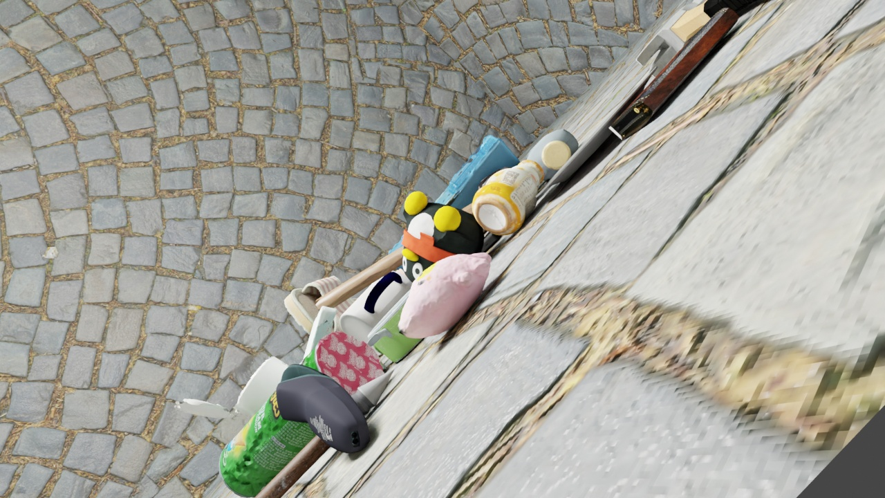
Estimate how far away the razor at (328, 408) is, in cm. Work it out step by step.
Edges: (277, 384), (369, 440)
True span across the view ≈ 8.3 cm
Apparent span = sqrt((369 - 277)^2 + (440 - 384)^2) = 108 px
Focal length ≈ 630 px
Distance = focal length * true span / apparent span = 630 * 8.3 / 108 = 48.4 cm
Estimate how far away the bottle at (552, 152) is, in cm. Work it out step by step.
Edges: (539, 165), (571, 133)
True span across the view ≈ 6.0 cm
Apparent span = sqrt((571 - 539)^2 + (165 - 133)^2) = 45 px
Distance = focal length * true span / apparent span = 630 * 6.0 / 45 = 84.0 cm
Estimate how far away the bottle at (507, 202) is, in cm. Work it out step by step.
Edges: (533, 161), (485, 230)
True span across the view ≈ 9.8 cm
Apparent span = sqrt((533 - 485)^2 + (230 - 161)^2) = 84 px
Distance = focal length * true span / apparent span = 630 * 9.8 / 84 = 73.5 cm
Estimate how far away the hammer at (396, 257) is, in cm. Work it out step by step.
Edges: (316, 302), (537, 190)
True span across the view ≈ 32.6 cm
Apparent span = sqrt((537 - 316)^2 + (302 - 190)^2) = 248 px
Distance = focal length * true span / apparent span = 630 * 32.6 / 248 = 82.8 cm
